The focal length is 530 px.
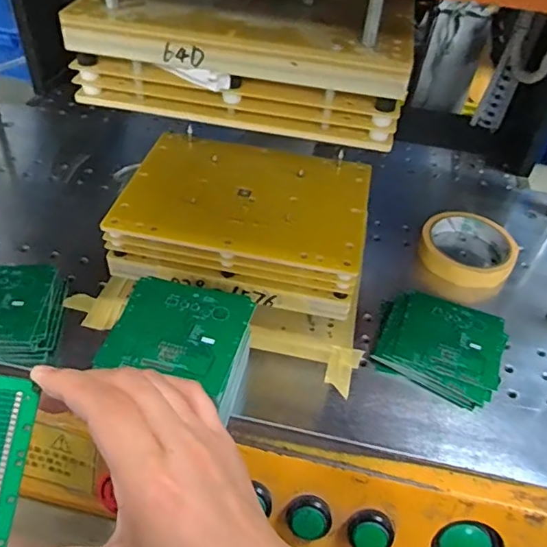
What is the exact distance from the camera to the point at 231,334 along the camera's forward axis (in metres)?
0.35

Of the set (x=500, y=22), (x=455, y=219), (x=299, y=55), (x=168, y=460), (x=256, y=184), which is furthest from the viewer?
(x=500, y=22)

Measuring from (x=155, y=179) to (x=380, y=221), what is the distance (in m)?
0.25

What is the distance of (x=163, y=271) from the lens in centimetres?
42.1

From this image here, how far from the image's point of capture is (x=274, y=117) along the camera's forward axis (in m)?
0.32

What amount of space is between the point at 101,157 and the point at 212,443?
0.47 m

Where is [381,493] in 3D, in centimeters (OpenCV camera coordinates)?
(7.4, 15.2, 36.4)

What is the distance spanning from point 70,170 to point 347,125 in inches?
15.76

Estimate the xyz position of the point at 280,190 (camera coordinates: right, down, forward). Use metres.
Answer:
(0.005, -0.069, 0.450)

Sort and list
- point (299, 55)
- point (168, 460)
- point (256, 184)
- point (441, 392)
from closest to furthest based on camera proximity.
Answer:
1. point (168, 460)
2. point (299, 55)
3. point (441, 392)
4. point (256, 184)

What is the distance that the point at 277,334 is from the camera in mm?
445

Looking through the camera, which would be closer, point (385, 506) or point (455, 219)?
point (385, 506)

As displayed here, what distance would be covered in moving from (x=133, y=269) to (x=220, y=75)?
18.3 cm

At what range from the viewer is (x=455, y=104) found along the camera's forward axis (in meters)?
0.84

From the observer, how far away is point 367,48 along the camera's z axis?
0.29 meters

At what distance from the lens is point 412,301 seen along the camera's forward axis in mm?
476

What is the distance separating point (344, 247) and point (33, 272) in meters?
0.26

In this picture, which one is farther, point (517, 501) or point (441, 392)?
point (441, 392)

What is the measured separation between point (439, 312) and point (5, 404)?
35.4 centimetres

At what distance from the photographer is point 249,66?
301 millimetres

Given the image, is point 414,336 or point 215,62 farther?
point 414,336

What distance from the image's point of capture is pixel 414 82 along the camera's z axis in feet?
2.83

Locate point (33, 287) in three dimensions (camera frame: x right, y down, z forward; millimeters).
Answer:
(-198, 12, 436)
